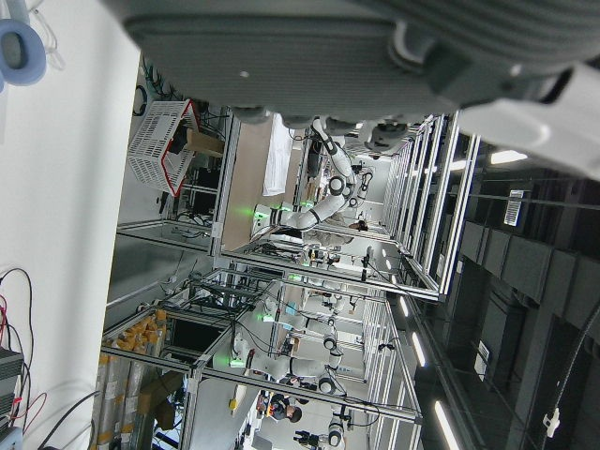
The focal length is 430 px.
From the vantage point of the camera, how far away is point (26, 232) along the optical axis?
888 mm

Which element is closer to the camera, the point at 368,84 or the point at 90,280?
the point at 368,84

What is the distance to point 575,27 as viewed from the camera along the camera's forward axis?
7.1 centimetres

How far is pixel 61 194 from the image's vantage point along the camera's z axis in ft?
3.069

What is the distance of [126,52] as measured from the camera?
100.8cm

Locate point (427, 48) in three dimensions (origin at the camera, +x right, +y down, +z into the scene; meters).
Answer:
(0.025, -0.034, 0.085)

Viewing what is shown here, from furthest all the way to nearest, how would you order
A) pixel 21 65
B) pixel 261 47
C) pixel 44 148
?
pixel 44 148
pixel 21 65
pixel 261 47

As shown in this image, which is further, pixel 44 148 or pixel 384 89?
pixel 44 148

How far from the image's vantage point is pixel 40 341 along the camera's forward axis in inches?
37.57

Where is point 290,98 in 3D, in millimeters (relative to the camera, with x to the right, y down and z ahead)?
(-3, -31, 108)

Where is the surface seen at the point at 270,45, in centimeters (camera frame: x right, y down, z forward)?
(-0.7, -3.7, 9.1)

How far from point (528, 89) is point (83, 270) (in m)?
1.088

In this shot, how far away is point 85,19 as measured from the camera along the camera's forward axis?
2.974ft

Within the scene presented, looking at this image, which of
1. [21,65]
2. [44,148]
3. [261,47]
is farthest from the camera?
[44,148]

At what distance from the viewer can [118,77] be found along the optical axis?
3.286 feet

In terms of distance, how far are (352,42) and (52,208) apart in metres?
0.998

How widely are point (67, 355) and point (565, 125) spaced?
114.9 cm

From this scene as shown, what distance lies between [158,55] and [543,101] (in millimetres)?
87

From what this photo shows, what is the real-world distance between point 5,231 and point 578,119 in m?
0.994

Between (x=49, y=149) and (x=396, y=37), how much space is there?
97.9 cm

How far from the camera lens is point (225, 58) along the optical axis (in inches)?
3.86

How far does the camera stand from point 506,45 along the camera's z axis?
7.5cm

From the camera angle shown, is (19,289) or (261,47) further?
(19,289)
